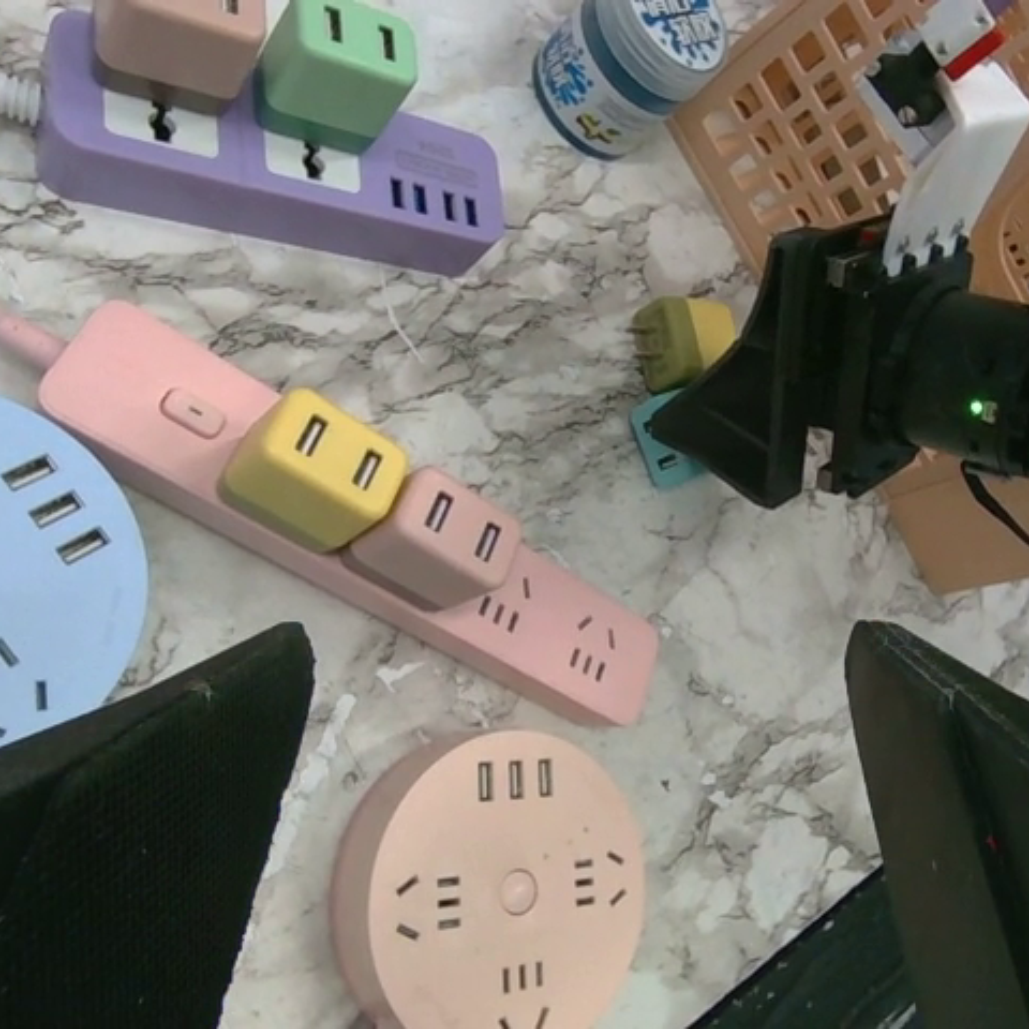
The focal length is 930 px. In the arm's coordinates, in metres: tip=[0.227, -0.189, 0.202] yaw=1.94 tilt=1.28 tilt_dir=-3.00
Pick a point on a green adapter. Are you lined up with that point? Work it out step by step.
Green adapter: pixel (339, 58)
Going straight down, the gripper lands at: (225, 738)
Error right in the image ≈ -0.015 m, ignoring height (the point only appears right of the landing spot because of the viewpoint)
Error up in the image ≈ 0.202 m
Image right, in the arm's axes = (cos(yaw), sin(yaw)) = (cos(1.94), sin(1.94)) = (-0.361, 0.933)
Image up, in the arm's axes = (-sin(yaw), cos(yaw)) = (-0.933, -0.361)
Move = error right × image right + error up × image up = -0.015 × (-0.361, 0.933) + 0.202 × (-0.933, -0.361) = (-0.183, -0.087) m
Target = tip + move = (0.227, -0.189) + (-0.183, -0.087) = (0.044, -0.276) m
Distance to move = √((-0.183)² + (-0.087)²) = 0.203 m
Lined up (within 0.02 m)? 0.203 ≥ 0.02, so no
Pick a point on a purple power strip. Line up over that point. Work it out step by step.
Purple power strip: pixel (404, 209)
Going straight down, the gripper lands at: (225, 738)
Error right in the image ≈ 0.029 m
Error up in the image ≈ 0.192 m
Image right, in the arm's axes = (cos(yaw), sin(yaw)) = (cos(1.94), sin(1.94)) = (-0.361, 0.933)
Image up, in the arm's axes = (-sin(yaw), cos(yaw)) = (-0.933, -0.361)
Move = error right × image right + error up × image up = 0.029 × (-0.361, 0.933) + 0.192 × (-0.933, -0.361) = (-0.190, -0.042) m
Target = tip + move = (0.227, -0.189) + (-0.190, -0.042) = (0.037, -0.231) m
Distance to move = √((-0.190)² + (-0.042)²) = 0.195 m
Lined up already (within 0.02 m)? 0.195 ≥ 0.02, so no
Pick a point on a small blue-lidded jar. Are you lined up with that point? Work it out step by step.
Small blue-lidded jar: pixel (624, 63)
Going straight down, the gripper lands at: (225, 738)
Error right in the image ≈ 0.114 m
Error up in the image ≈ 0.294 m
Image right, in the arm's axes = (cos(yaw), sin(yaw)) = (cos(1.94), sin(1.94)) = (-0.361, 0.933)
Image up, in the arm's axes = (-sin(yaw), cos(yaw)) = (-0.933, -0.361)
Move = error right × image right + error up × image up = 0.114 × (-0.361, 0.933) + 0.294 × (-0.933, -0.361) = (-0.315, 0.000) m
Target = tip + move = (0.227, -0.189) + (-0.315, 0.000) = (-0.088, -0.189) m
Distance to move = √((-0.315)² + 0.000²) = 0.315 m
Lined up (within 0.02 m)? 0.315 ≥ 0.02, so no
